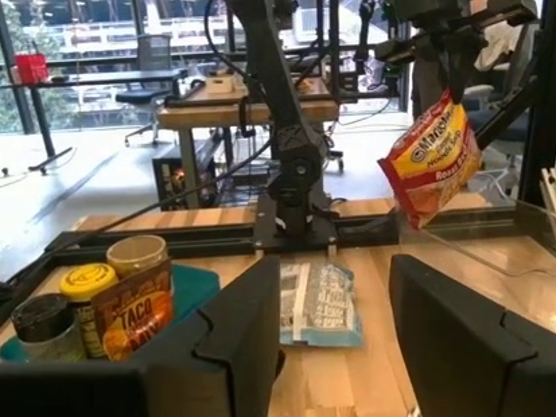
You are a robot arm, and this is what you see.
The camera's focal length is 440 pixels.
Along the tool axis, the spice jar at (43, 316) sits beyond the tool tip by 20.8 cm.
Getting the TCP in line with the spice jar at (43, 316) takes 22.6 cm to the left and 15.9 cm down.
